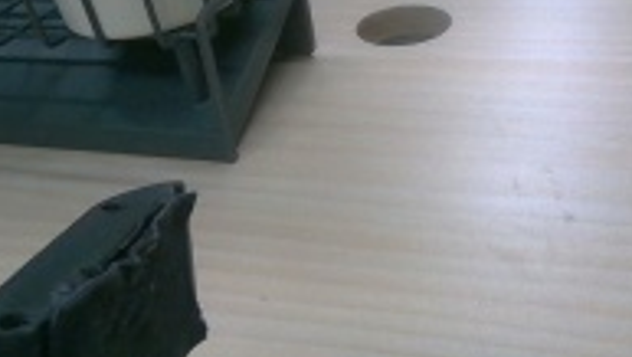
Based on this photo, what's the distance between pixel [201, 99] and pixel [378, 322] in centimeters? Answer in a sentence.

distance from pixel [201, 99] to pixel [378, 322] is roughly 13.1 centimeters

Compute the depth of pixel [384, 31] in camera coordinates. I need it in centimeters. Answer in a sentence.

Judging by eye, pixel [384, 31] is 36.7 centimeters from the camera.

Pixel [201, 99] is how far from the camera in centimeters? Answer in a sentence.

The camera sees pixel [201, 99] at a depth of 29.5 centimeters.

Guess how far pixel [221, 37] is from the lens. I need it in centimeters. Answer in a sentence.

Pixel [221, 37] appears at a camera distance of 30.9 centimeters.

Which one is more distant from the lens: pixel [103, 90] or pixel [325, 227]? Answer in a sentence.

Measured from the camera, the farther of pixel [103, 90] and pixel [325, 227] is pixel [103, 90].

